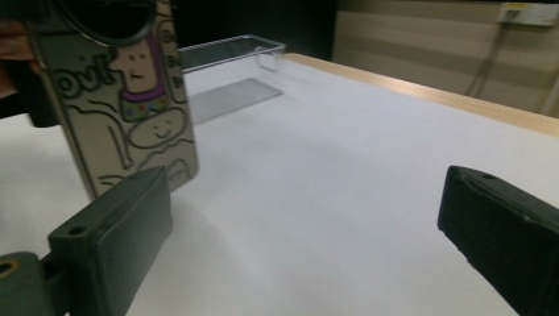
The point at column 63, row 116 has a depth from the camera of 14.0 cm.
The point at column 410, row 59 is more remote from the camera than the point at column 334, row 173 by 117.1 cm.
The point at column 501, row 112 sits 39.7 cm from the camera.
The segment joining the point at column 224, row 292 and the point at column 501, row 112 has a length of 43.4 cm.
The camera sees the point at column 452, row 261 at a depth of 19.0 cm.
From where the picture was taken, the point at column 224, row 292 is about 18.1 cm away.
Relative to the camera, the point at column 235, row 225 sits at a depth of 22.7 cm.
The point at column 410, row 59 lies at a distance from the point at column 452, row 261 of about 148.5 cm.
